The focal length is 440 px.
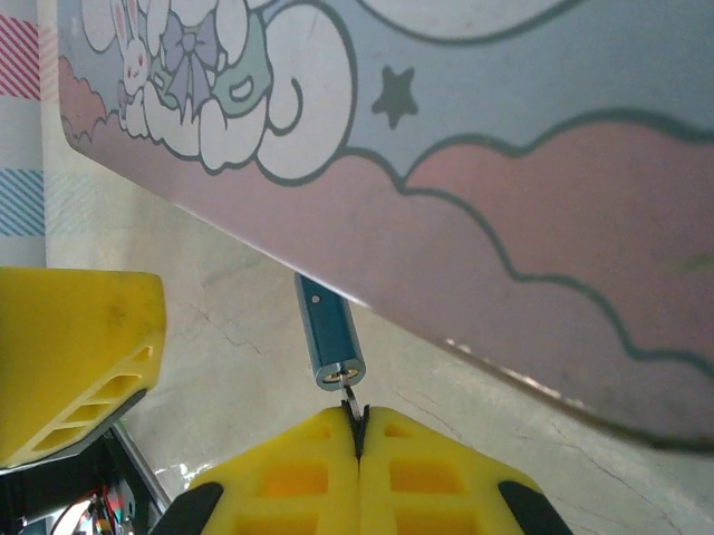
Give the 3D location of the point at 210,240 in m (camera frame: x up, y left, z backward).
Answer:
(0.015, 0.074, -0.229)

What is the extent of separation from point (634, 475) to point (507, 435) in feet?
0.10

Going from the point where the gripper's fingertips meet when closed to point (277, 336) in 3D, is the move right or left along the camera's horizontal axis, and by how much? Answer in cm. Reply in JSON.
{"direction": "left", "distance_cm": 3.4}

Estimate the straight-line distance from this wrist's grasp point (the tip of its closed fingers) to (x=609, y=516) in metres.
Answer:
0.06

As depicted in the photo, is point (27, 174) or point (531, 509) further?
point (27, 174)

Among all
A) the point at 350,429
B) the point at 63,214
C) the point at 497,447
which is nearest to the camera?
the point at 350,429

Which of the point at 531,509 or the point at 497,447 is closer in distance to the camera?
the point at 531,509

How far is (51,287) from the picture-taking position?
11.4 cm

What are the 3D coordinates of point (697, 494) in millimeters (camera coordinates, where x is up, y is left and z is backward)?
(-46, -70, -89)

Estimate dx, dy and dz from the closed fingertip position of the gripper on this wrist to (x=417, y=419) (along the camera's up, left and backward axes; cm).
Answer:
(-1.3, -1.9, -4.6)

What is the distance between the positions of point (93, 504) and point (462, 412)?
0.41m

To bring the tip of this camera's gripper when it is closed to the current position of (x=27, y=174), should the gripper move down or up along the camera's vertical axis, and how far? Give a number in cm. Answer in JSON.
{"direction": "up", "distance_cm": 15.7}

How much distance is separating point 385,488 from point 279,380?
0.451 ft

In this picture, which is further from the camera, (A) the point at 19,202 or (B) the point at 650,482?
(A) the point at 19,202

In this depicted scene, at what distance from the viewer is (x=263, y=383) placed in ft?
0.67

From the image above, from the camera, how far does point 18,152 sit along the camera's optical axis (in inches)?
21.45

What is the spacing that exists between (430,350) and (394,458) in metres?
0.07

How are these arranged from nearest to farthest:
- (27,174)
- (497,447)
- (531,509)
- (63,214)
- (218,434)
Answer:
1. (531,509)
2. (497,447)
3. (218,434)
4. (63,214)
5. (27,174)

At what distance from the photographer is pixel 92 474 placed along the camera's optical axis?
1.224 feet

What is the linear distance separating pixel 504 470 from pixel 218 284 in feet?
0.61

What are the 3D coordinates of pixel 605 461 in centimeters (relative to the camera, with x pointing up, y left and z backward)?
(-4.5, -5.9, -10.0)

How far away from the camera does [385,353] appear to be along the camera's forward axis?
5.78 inches

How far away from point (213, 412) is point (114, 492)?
202 mm

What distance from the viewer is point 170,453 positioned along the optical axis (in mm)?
295

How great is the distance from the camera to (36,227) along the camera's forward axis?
0.58m

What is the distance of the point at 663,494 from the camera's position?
0.09 metres

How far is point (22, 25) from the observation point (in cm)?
51.6
